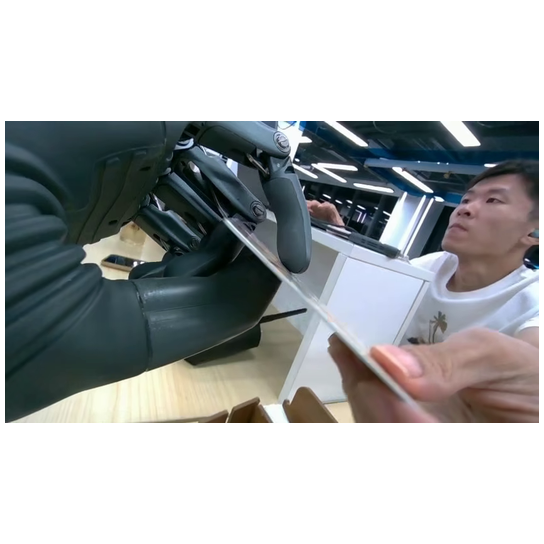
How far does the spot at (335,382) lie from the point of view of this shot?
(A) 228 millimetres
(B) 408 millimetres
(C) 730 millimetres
(B)
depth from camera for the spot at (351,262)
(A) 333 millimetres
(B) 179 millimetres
(A)
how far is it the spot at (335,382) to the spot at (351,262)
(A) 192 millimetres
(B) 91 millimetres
(A)
